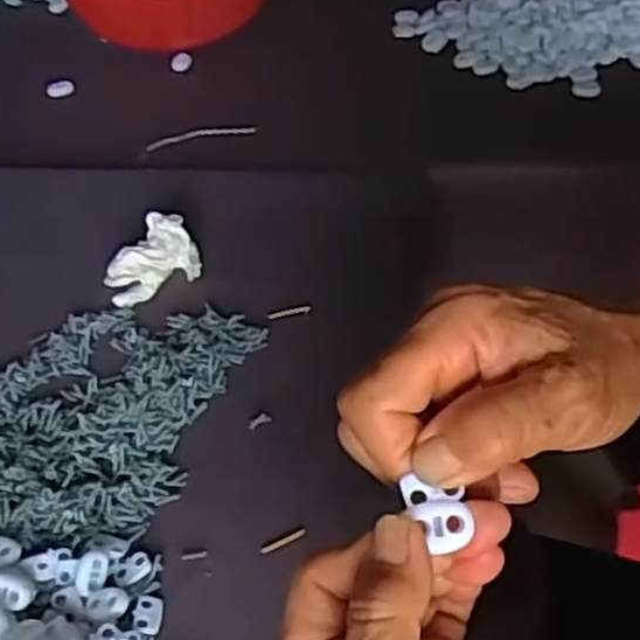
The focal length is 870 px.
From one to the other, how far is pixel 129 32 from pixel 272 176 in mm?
238

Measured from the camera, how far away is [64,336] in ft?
1.781

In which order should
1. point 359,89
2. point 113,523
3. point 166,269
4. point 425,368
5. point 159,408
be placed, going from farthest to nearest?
point 359,89 → point 166,269 → point 159,408 → point 113,523 → point 425,368

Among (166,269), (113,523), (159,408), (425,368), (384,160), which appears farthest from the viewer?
(384,160)

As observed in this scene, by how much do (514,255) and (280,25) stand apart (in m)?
0.293

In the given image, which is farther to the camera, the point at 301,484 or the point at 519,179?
the point at 519,179

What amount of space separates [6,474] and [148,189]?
0.854ft

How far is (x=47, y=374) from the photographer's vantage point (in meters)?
0.521

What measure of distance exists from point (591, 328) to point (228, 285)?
0.335 meters

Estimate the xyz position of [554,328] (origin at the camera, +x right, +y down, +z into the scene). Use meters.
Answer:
(0.069, 0.003, 0.254)

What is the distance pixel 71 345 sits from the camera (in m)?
0.536

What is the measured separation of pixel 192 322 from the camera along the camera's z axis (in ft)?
1.762

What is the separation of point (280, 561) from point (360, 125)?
39.0 centimetres

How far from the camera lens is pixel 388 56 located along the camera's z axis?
0.788 meters

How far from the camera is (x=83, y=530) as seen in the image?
0.437 metres

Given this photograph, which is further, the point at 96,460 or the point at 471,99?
the point at 471,99

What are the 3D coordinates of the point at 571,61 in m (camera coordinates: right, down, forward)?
(0.216, -0.221, 0.742)

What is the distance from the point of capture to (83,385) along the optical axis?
0.513 meters

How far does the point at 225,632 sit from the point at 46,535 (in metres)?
0.107

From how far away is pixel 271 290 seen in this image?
555mm

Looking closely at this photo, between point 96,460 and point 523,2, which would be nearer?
point 96,460

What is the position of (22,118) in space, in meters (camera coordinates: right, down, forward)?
(-0.257, -0.174, 0.775)

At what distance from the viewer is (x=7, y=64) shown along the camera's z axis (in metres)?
0.820
